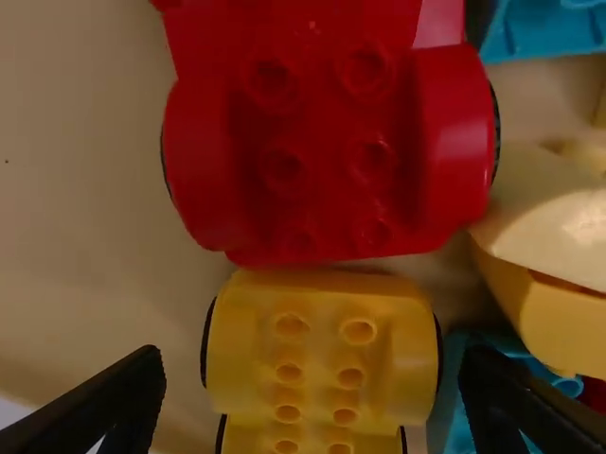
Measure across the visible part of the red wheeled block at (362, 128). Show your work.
Real size ≈ 5.5 cm
Opposite edges: (164, 134), (494, 125)
Apparent size = sqrt((494 - 164)^2 + (134 - 125)^2) = 330 px
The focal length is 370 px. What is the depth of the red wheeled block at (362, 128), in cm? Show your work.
Depth = focal length * real size / apparent size = 370 * 5.5 / 330 = 6.2 cm
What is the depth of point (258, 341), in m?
0.088
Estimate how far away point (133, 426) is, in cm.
8.1
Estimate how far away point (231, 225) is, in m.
0.071
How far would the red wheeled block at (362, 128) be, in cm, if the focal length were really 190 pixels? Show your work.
Depth = focal length * real size / apparent size = 190 * 5.5 / 330 = 3.2 cm
